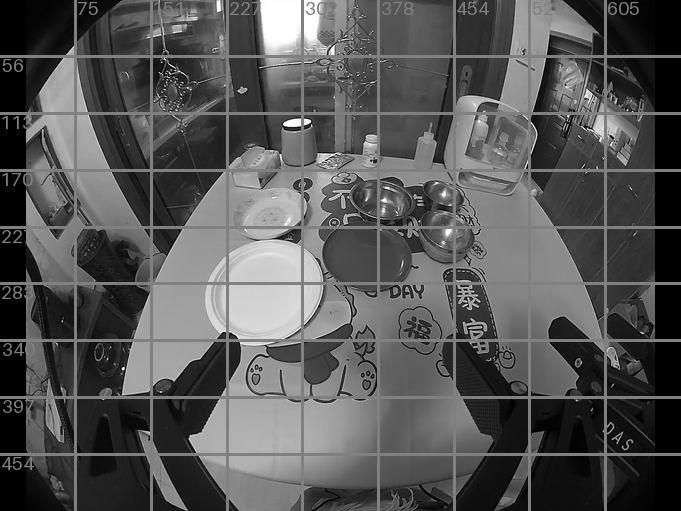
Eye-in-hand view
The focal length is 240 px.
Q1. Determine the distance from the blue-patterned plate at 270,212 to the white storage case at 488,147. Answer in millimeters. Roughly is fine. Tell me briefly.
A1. Close to 656 mm.

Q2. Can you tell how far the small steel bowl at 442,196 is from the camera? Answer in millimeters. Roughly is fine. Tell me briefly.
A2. Close to 565 mm.

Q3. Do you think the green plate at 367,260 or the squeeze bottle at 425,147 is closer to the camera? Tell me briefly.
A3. The green plate is nearer the lens.

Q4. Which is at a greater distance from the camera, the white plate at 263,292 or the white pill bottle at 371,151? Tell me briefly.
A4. Probably the white pill bottle.

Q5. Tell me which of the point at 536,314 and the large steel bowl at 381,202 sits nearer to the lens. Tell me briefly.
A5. The nearer one is the point at 536,314.

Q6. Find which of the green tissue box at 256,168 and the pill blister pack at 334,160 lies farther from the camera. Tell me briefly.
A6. I think the pill blister pack.

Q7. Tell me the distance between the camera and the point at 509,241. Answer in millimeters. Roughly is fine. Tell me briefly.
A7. That's 527 mm.

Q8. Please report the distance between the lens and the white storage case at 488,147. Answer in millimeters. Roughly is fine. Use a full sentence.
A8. The camera is 558 mm from the white storage case at 488,147.

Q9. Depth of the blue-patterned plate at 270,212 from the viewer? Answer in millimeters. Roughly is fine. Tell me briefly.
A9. Roughly 569 mm.

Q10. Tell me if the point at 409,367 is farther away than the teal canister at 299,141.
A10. No.

